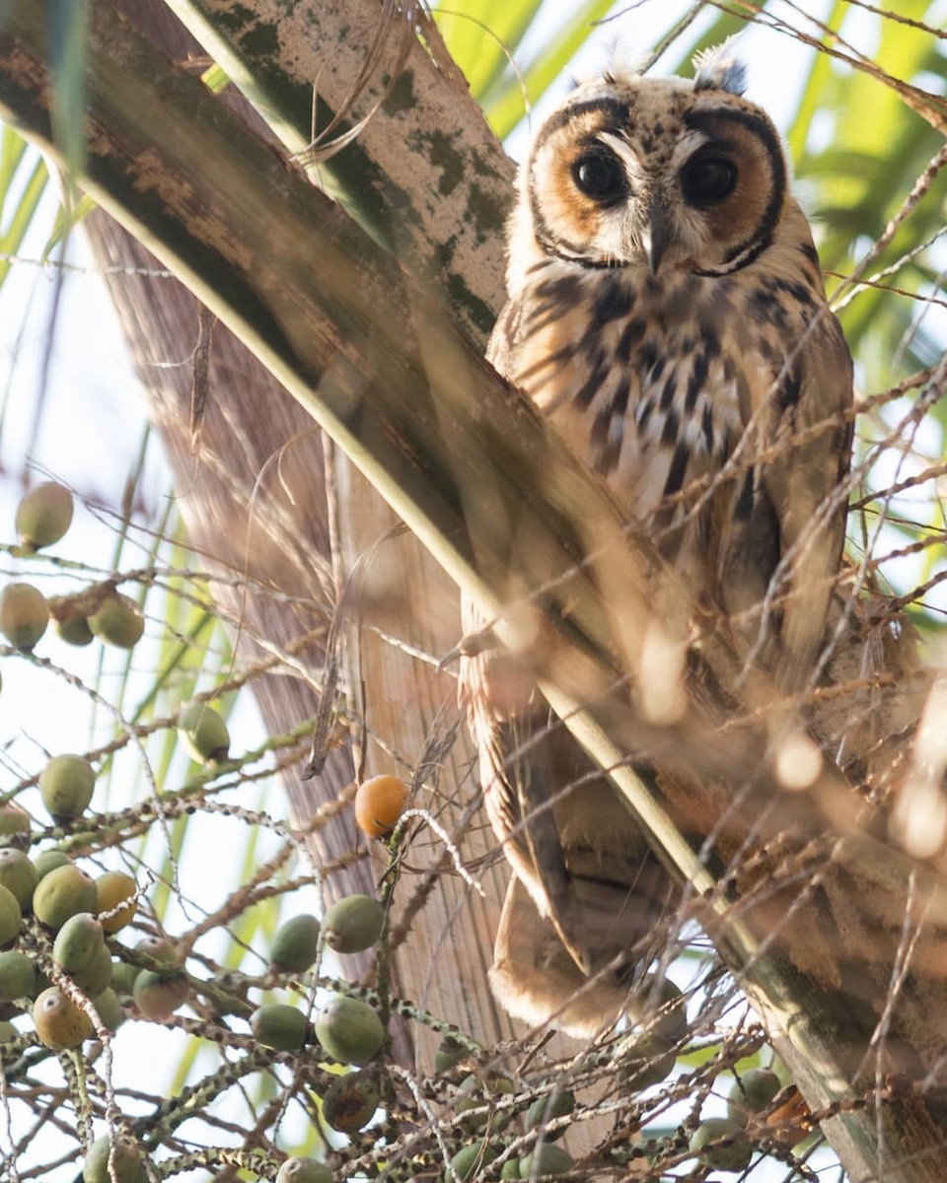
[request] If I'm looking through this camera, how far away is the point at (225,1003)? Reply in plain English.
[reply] It's 621 mm away.
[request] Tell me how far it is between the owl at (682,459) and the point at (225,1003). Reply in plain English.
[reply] roughly 273 mm
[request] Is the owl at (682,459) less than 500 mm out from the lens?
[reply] No.
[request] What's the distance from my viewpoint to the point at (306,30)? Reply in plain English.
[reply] The point at (306,30) sits about 733 mm away.
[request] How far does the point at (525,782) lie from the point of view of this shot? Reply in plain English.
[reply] 779 mm from the camera.
